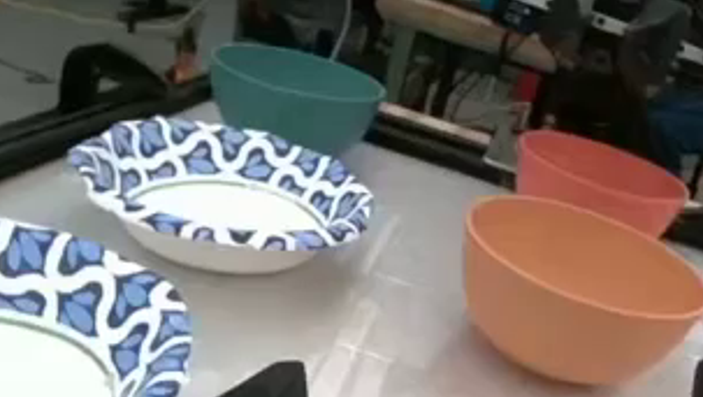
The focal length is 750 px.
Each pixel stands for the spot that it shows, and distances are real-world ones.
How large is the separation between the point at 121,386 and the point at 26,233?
9.6cm

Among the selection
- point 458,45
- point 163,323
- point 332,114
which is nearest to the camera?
point 163,323

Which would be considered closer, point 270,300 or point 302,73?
point 270,300

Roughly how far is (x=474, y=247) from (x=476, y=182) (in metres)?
0.330

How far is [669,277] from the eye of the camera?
0.466 metres

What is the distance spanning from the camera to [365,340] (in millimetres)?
440

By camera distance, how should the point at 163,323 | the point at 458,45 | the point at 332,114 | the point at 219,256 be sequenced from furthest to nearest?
the point at 458,45 → the point at 332,114 → the point at 219,256 → the point at 163,323

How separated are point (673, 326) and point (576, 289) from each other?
125 mm

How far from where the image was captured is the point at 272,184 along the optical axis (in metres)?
0.541

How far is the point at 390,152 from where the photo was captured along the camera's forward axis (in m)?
0.768

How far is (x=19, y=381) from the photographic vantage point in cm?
34.3

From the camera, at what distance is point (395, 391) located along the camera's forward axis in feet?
1.318

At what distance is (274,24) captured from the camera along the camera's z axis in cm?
240.2

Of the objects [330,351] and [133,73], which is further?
[133,73]

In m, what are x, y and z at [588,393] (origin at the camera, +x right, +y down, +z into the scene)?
(0.142, 0.117, 0.431)

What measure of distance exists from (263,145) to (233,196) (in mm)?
44

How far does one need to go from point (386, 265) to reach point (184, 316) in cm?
22.8

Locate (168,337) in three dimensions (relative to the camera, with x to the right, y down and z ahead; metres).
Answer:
(-0.076, 0.059, 0.322)

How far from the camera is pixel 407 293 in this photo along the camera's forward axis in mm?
504

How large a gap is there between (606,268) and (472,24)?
1.171m

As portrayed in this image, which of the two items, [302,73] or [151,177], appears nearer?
[151,177]

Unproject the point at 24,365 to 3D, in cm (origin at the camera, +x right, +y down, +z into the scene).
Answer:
(-14.7, 7.6, 35.0)

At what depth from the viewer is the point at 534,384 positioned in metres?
0.432
